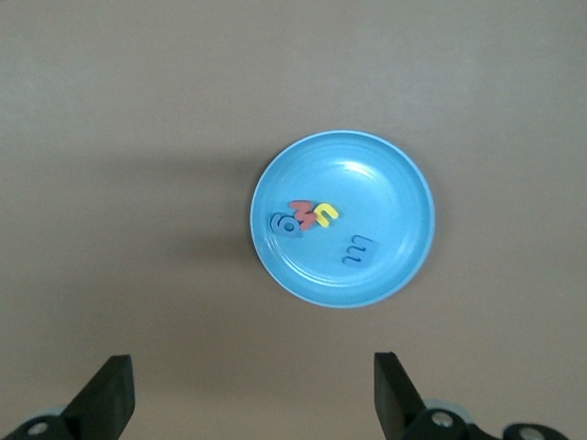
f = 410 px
- Determine whether the spot at 350,306 is located at a distance greater than 0.2 m from the camera.
- yes
- Please verify whether the lens is less than 0.3 m from the blue plate at 397,182.
- no
- Is distance camera to the spot at 347,230 smaller than 0.7 m?
- yes
- What's the 3D distance the spot at 350,306 to the blue plate at 397,182?
- About 0.147 m.
- How far does the spot at 1,425 sit from the spot at 551,7?
- Approximately 0.857 m.
- What's the depth of the spot at 275,402 in this frame?
- That's 0.528 m.
